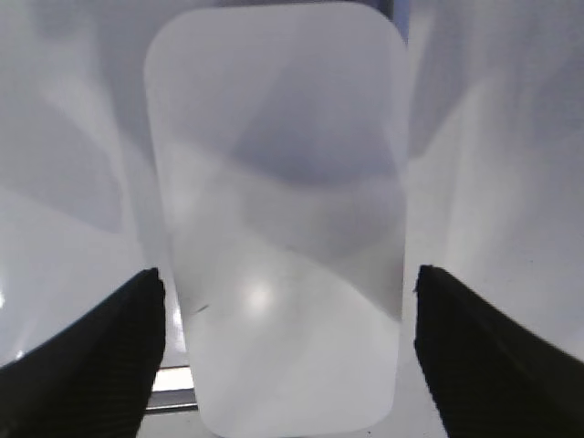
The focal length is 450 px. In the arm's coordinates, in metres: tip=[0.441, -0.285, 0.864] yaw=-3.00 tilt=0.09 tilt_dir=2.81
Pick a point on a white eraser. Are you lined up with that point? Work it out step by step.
White eraser: at (278, 220)
Where the gripper would land: (287, 283)
Gap right in the image: about -0.001 m
Gap up in the image: about 0.018 m
Image right, in the arm's axes = (cos(yaw), sin(yaw)) = (cos(-3.00), sin(-3.00)) = (-0.990, -0.141)
Image up, in the arm's axes = (-sin(yaw), cos(yaw)) = (0.141, -0.990)
Move = gap right * image right + gap up * image up = -0.001 * (-0.990, -0.141) + 0.018 * (0.141, -0.990) = (0.004, -0.018) m
Goal = tip + move = (0.441, -0.285) + (0.004, -0.018) = (0.445, -0.303) m
Length of the move = sqrt(0.004^2 + (-0.018)^2) = 0.018 m
Lined up (within 0.02 m)? 0.018 < 0.02, so yes
